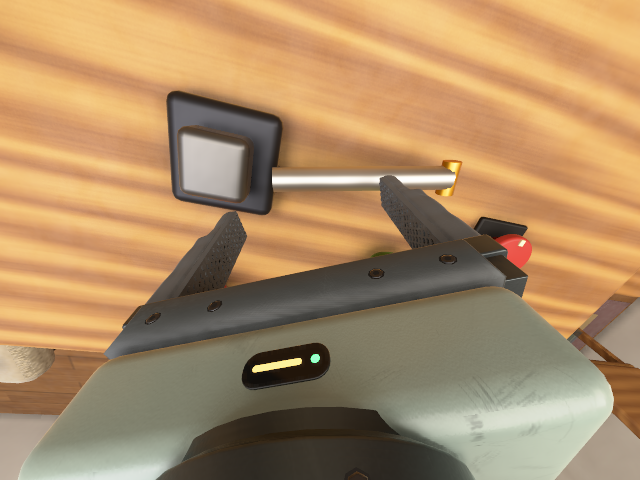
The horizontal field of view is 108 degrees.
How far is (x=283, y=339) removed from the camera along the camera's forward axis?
0.056 metres

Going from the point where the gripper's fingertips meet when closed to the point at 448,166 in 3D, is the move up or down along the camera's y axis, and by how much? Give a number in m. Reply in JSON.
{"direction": "up", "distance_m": 0.040}

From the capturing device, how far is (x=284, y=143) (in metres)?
0.242

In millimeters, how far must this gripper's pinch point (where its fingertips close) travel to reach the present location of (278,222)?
108

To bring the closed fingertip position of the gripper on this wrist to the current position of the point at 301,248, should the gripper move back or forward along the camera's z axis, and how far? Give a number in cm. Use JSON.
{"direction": "forward", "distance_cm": 11.9}

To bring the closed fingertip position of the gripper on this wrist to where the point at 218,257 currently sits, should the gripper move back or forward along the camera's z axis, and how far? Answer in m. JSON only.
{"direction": "back", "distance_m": 0.044}

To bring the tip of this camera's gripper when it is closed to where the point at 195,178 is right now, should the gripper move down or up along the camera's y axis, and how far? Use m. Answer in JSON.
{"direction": "up", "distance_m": 0.026}

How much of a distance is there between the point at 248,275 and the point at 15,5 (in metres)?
0.300

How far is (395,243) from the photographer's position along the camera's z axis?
12.17 inches

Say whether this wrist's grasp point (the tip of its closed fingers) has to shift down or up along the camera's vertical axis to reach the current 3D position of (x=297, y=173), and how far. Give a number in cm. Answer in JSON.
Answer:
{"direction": "up", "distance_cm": 3.2}

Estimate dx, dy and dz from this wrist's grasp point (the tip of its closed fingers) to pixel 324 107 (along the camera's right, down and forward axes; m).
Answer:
(0.012, -0.105, 0.045)

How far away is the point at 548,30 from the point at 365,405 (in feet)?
1.120

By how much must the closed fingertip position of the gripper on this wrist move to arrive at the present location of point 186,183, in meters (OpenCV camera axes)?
(-0.103, -0.023, 0.012)

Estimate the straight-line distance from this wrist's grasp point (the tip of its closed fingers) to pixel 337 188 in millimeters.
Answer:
38

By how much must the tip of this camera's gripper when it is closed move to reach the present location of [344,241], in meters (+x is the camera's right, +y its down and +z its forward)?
(0.040, 0.027, 0.118)

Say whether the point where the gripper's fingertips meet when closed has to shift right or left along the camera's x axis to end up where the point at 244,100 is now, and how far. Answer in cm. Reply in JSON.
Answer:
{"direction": "left", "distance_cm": 6.3}

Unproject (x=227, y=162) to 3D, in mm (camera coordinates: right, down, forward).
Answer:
(-75, -63, 190)

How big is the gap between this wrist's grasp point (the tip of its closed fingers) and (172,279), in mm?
104

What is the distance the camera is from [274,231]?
28.9cm

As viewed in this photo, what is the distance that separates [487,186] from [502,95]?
94 mm
